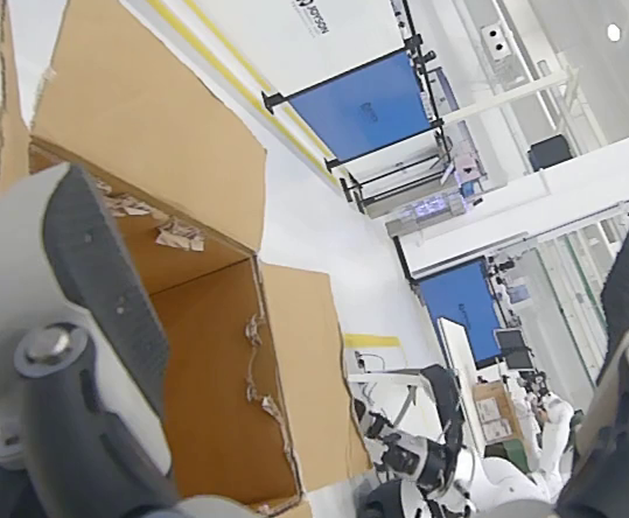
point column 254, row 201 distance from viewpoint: 59 cm
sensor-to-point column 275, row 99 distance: 366 cm
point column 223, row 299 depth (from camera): 59 cm
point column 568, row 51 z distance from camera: 641 cm
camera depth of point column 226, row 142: 54 cm
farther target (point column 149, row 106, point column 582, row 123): point column 582, row 123
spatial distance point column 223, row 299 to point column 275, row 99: 327 cm
